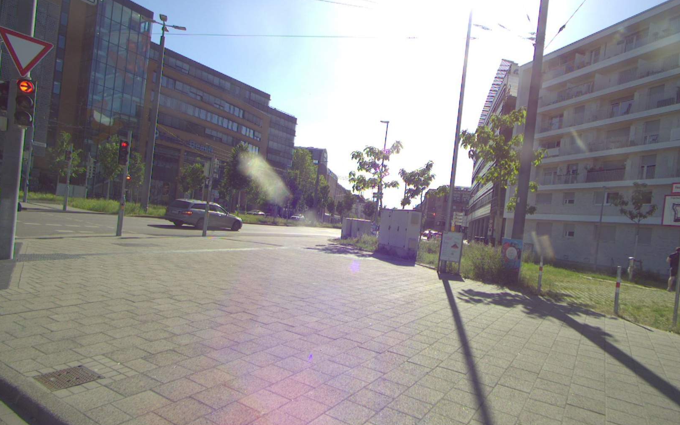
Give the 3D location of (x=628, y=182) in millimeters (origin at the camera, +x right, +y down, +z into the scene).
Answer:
(24206, -2445, 33976)

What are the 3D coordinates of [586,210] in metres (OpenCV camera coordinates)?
(23.24, -0.19, 38.18)

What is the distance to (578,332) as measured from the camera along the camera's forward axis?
6.25 meters

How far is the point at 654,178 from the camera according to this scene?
32042mm

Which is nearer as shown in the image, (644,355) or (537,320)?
(644,355)

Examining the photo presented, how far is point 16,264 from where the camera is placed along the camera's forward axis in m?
7.57

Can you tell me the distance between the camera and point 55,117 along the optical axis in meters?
61.4

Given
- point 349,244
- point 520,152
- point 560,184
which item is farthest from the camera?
point 560,184

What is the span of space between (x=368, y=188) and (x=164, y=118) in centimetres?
6262

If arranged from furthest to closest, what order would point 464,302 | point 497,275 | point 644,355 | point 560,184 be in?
point 560,184, point 497,275, point 464,302, point 644,355

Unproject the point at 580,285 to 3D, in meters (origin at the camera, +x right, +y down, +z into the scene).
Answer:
(8.27, 2.41, 13.85)

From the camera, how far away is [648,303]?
10.6 m

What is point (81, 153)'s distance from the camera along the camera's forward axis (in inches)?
2538

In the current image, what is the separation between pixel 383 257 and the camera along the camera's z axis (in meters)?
16.2

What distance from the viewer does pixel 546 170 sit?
44404mm

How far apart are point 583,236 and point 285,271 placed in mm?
38015

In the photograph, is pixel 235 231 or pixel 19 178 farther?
pixel 19 178

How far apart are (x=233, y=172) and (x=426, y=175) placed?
16.1m

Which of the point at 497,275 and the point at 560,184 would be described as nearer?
the point at 497,275

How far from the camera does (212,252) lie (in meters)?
12.0

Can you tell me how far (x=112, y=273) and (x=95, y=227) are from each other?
1132 cm

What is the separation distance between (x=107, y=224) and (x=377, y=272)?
1396 cm

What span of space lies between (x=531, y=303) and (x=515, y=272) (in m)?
2.96
